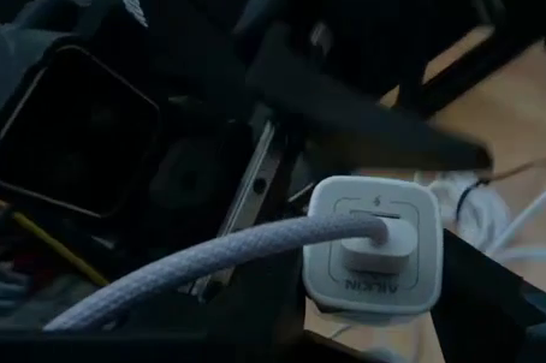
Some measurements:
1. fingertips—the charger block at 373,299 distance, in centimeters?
2.9 cm.
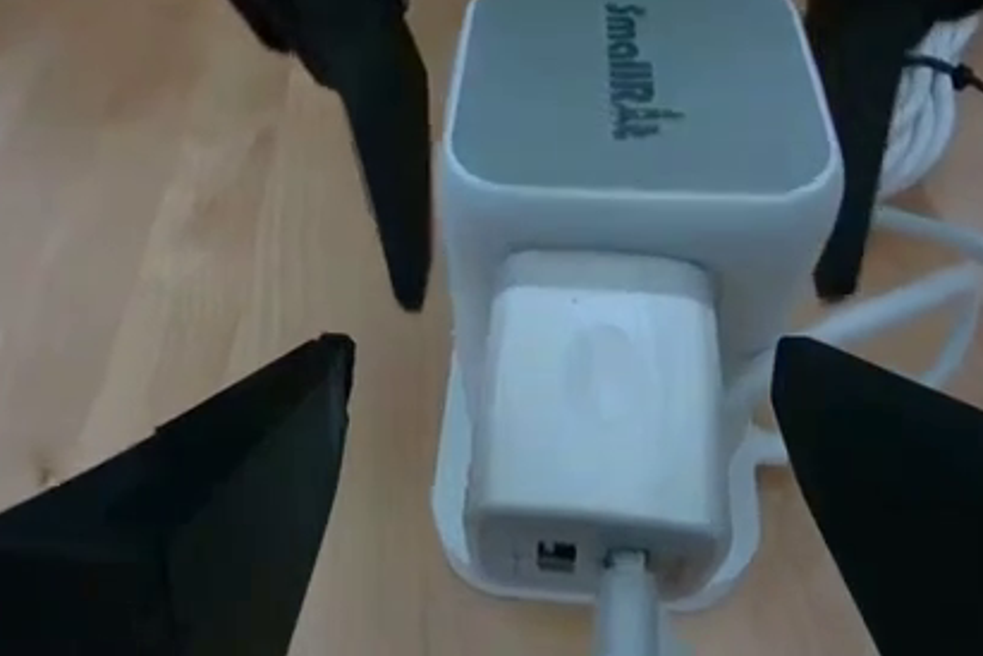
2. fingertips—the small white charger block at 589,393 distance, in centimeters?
0.8 cm.
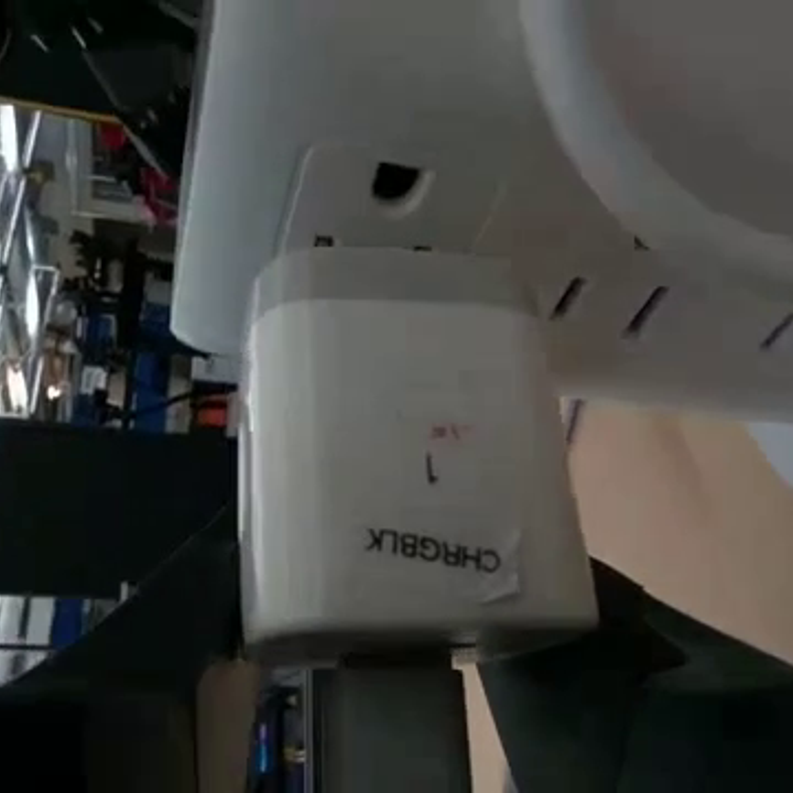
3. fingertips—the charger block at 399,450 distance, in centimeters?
4.1 cm.
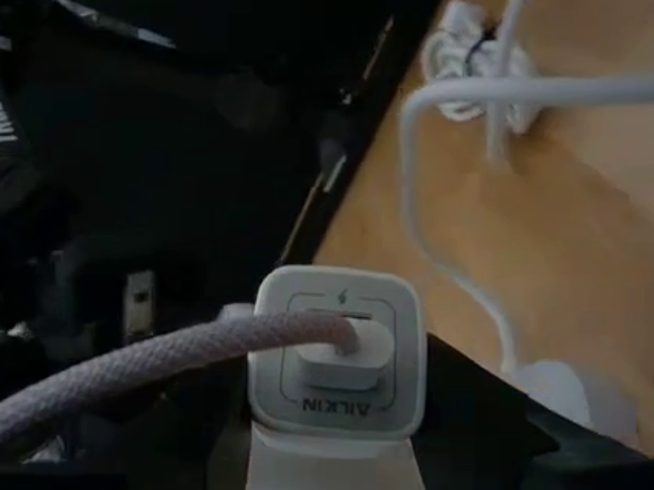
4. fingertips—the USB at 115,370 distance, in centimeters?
5.3 cm.
